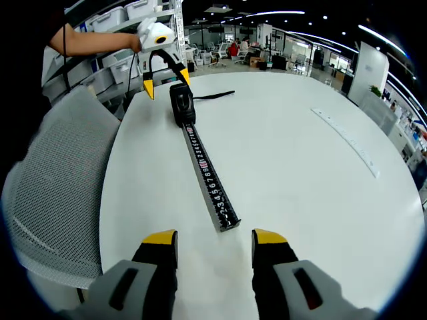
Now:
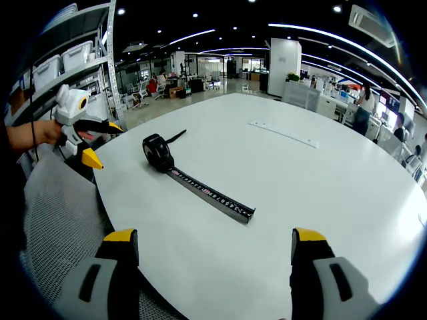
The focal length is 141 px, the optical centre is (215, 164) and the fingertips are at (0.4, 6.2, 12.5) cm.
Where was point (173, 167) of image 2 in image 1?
[192, 123]
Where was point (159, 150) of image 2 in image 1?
[178, 100]
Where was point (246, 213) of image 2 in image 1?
[227, 219]
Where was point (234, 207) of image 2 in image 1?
[219, 202]
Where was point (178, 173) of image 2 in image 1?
[192, 131]
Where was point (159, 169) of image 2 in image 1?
[177, 121]
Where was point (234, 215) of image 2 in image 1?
[213, 211]
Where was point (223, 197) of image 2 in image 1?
[216, 180]
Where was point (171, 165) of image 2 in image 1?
[191, 121]
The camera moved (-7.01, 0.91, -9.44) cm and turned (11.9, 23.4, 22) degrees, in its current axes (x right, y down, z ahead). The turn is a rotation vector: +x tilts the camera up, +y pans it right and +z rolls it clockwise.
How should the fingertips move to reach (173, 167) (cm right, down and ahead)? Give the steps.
In image 1: (192, 123)
Lens distortion: small
Corrected for the turn = (192, 123) rotated by (-11.9, -23.4, -22) degrees = (117, 174)
Disparity in x = 117 - 173 = -56 px
Pixels from centre = 117 - 215 = -98 px
Depth = (focal length * move right - pixels from centre * move ahead) / disparity = (141 * (-7.01) - (-98) * (-9.44)) / (-56) = (-988.41 - 925.12) / (-56) = -1913.53 / (-56) = 34.2 cm
Right of the camera ≈ -10.6 cm
Down from the camera ≈ 0.6 cm
Offset = (right, down, depth) - fingertips = (-10.6, 0.6, 34.2) - (0.4, 6.2, 12.5) = (-11.0, -5.6, 21.7) cm
Between the fingers? no
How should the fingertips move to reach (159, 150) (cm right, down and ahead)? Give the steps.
In image 1: (178, 100)
Lens distortion: small
Corrected for the turn = (178, 100) rotated by (-11.9, -23.4, -22) degrees = (89, 155)
Disparity in x = 89 - 159 = -70 px
Pixels from centre = 89 - 215 = -126 px
Depth = (focal length * move right - pixels from centre * move ahead) / disparity = (141 * (-7.01) - (-126) * (-9.44)) / (-70) = (-988.41 - 1189.44) / (-70) = -2177.85 / (-70) = 31.1 cm
Right of the camera ≈ -13.0 cm
Down from the camera ≈ -3.4 cm
Offset = (right, down, depth) - fingertips = (-13.0, -3.4, 31.1) - (0.4, 6.2, 12.5) = (-13.4, -9.6, 18.6) cm
Between the fingers? no
